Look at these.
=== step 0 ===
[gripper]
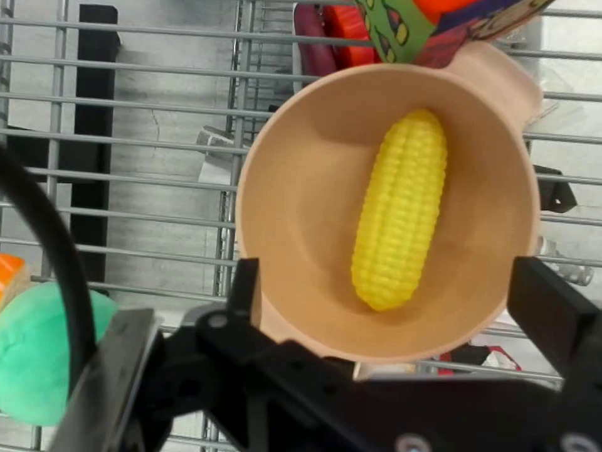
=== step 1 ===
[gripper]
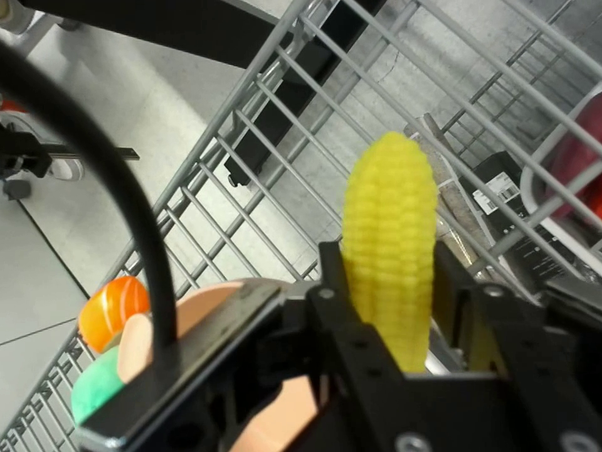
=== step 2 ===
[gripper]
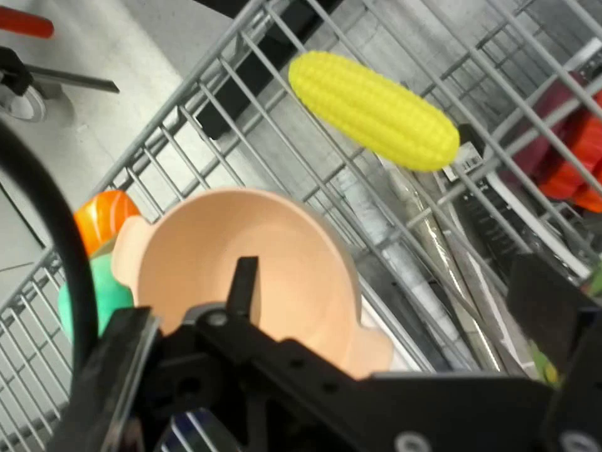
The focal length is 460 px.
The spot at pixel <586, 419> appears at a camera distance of 72 millimeters.
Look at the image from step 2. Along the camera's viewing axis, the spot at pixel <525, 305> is 150 millimeters out.
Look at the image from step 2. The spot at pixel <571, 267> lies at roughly 642 millimeters from the camera.
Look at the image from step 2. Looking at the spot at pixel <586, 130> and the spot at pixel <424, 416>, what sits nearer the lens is the spot at pixel <424, 416>.
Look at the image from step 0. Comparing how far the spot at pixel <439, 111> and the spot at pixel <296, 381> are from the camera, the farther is the spot at pixel <439, 111>.
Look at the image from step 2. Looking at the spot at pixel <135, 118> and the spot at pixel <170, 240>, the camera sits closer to the spot at pixel <170, 240>.
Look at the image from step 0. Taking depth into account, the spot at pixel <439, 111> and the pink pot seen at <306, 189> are 69 millimeters apart.
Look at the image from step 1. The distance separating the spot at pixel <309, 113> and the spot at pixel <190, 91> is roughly 331 millimeters.
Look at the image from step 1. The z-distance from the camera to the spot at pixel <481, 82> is 847 millimeters.
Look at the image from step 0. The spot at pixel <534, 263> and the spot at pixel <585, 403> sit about 80 millimeters from each other.
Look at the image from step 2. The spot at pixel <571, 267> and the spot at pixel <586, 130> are 222 millimeters apart.
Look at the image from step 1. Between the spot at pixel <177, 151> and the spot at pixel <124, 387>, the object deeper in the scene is the spot at pixel <177, 151>.
